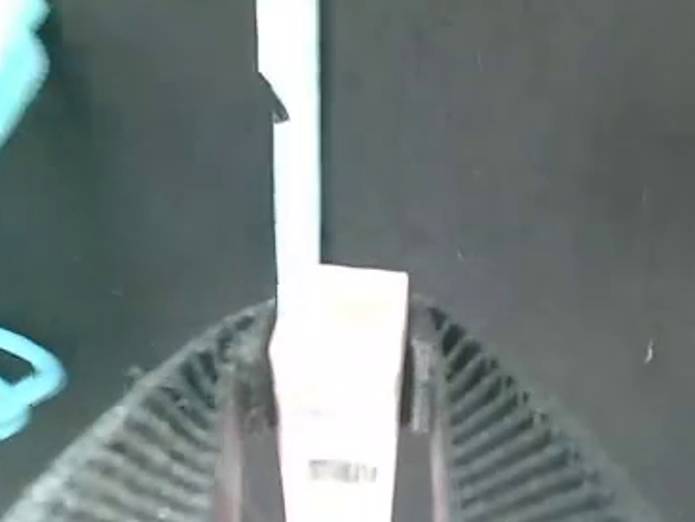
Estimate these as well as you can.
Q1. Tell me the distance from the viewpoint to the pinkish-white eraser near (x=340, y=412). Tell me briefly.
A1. 4.9 in, roughly.

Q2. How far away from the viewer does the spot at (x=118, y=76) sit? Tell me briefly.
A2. Somewhere near 10.2 in.

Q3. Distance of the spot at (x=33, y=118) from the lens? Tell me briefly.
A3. Estimated at 10.3 in.

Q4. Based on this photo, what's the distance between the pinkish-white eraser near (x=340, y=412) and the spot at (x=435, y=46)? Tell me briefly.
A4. Approximately 6.4 in.

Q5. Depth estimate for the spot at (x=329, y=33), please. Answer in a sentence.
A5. I'd say 10.1 in.

